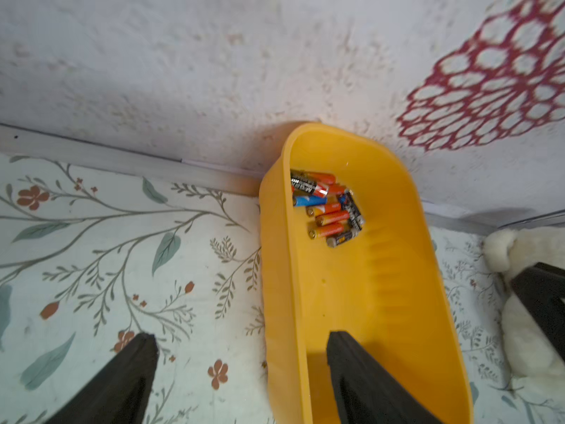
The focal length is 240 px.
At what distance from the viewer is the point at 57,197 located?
144 mm

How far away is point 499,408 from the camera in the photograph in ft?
1.050

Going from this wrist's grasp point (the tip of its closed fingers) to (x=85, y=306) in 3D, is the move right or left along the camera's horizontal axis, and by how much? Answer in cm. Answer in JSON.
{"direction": "left", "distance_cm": 11.3}

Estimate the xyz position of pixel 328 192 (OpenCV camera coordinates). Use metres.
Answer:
(0.045, -0.019, 0.256)

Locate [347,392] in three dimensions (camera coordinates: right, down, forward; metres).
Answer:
(0.019, 0.052, 0.077)

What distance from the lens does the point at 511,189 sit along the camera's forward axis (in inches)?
14.69

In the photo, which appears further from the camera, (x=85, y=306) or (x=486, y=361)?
(x=486, y=361)

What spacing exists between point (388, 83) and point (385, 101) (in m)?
0.017

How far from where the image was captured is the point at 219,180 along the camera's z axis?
8.71 inches

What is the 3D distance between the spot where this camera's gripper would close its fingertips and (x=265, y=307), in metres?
0.091

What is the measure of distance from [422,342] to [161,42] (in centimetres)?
28.8

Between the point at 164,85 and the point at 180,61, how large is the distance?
22 millimetres

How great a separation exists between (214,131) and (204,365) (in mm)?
166

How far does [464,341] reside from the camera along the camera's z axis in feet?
1.065

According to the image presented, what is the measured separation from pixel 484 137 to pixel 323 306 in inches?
8.36

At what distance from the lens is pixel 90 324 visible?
13.5cm

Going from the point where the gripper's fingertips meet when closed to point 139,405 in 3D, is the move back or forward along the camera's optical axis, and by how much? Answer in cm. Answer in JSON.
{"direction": "back", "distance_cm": 3.7}

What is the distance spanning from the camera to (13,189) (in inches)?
5.18

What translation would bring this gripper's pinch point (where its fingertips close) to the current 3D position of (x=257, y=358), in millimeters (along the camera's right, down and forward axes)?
(-7, 57, 91)

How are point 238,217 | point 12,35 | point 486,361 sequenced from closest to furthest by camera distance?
1. point 12,35
2. point 238,217
3. point 486,361

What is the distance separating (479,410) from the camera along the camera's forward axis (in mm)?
301

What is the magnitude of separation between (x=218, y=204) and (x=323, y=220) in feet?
0.351

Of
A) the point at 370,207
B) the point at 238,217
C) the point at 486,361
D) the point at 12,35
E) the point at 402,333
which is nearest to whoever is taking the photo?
the point at 12,35

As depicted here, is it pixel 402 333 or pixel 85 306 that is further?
pixel 402 333

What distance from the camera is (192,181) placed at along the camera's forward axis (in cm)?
20.7

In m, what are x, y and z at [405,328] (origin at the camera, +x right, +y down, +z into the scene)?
(0.111, 0.101, 0.240)

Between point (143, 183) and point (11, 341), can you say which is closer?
point (11, 341)
